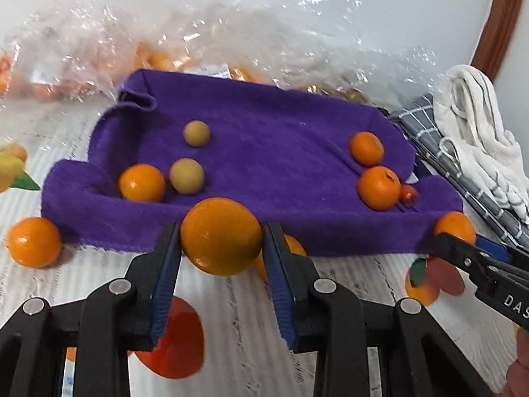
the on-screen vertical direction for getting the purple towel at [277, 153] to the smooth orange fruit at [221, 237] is down
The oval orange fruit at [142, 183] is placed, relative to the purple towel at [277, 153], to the left in this shot.
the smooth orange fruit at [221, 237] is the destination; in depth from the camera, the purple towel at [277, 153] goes closer
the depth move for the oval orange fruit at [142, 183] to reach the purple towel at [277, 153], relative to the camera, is farther
